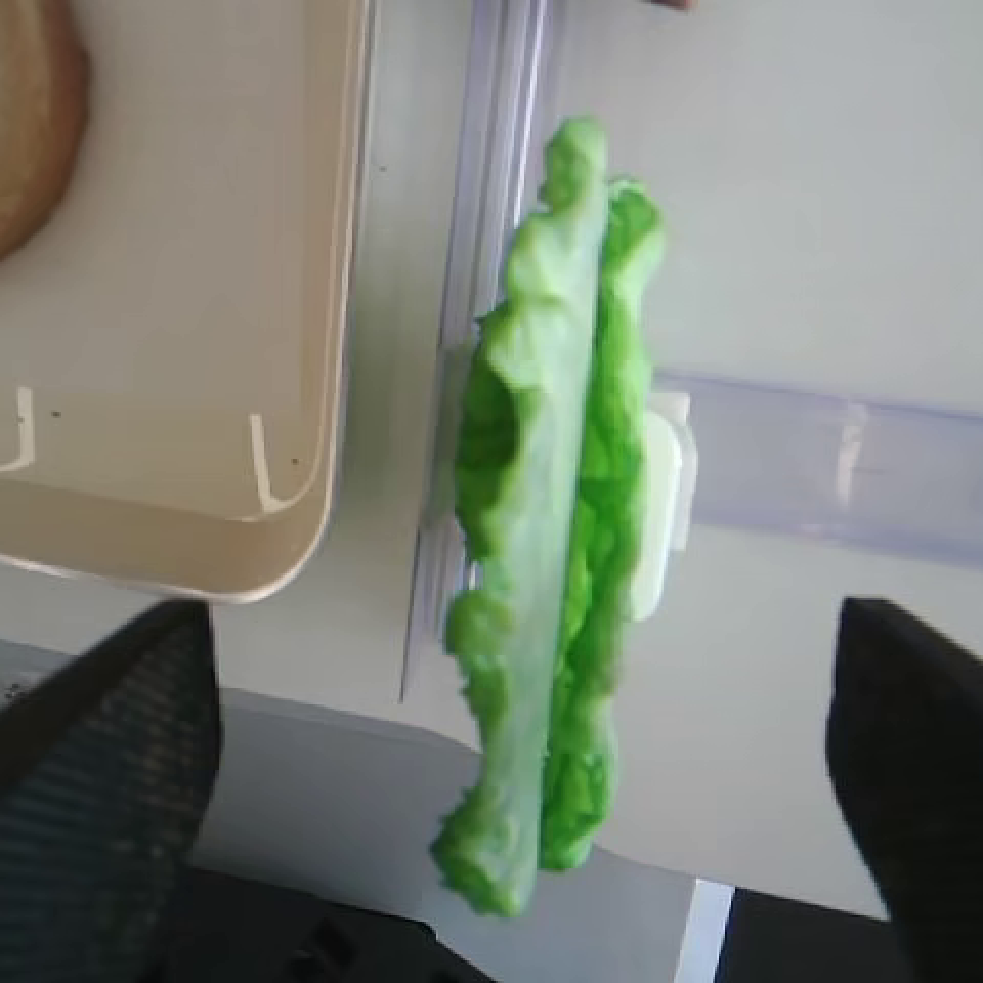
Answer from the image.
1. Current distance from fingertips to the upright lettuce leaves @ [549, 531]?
approx. 2.0 cm
